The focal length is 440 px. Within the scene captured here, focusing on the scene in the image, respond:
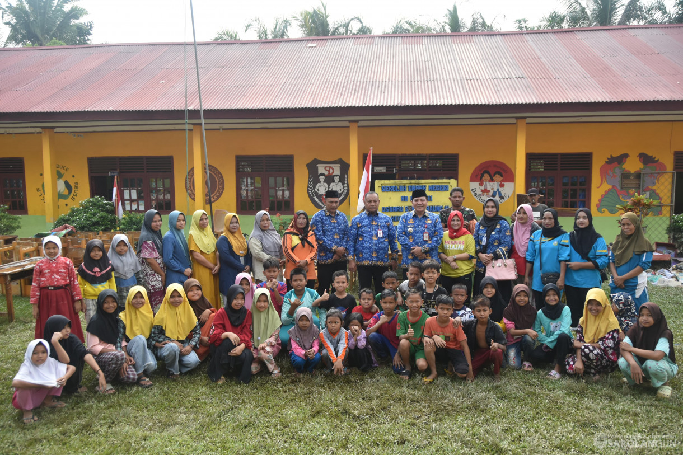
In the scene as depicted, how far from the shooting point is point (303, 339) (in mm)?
4195

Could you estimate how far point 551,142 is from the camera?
9.76 m

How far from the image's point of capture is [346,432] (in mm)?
3100

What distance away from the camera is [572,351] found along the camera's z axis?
3.91 m

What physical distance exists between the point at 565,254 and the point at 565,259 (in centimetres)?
5

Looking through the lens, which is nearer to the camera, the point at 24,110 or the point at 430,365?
the point at 430,365

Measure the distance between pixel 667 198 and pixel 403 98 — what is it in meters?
6.19

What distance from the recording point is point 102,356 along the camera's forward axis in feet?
12.3

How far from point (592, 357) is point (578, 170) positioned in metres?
7.16

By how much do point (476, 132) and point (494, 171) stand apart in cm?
95

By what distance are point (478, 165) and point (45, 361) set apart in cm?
878

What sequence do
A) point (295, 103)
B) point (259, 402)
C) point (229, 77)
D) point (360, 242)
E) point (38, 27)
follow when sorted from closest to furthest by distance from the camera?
point (259, 402), point (360, 242), point (295, 103), point (229, 77), point (38, 27)

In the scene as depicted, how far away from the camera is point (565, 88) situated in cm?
853

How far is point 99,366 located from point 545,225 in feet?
14.3

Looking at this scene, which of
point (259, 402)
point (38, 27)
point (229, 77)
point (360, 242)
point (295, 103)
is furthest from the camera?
point (38, 27)

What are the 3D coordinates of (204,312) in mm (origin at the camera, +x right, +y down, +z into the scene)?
(-1341, 830, 4336)

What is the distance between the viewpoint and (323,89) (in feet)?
30.4

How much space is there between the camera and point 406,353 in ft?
13.0

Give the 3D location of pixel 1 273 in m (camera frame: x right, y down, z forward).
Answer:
(-4.12, 0.56, 5.39)

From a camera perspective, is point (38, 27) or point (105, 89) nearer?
point (105, 89)

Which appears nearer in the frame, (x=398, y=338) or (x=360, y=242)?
(x=398, y=338)

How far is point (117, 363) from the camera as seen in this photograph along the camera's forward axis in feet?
12.3

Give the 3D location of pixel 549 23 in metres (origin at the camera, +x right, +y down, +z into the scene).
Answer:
(9.94, -9.77, 21.25)
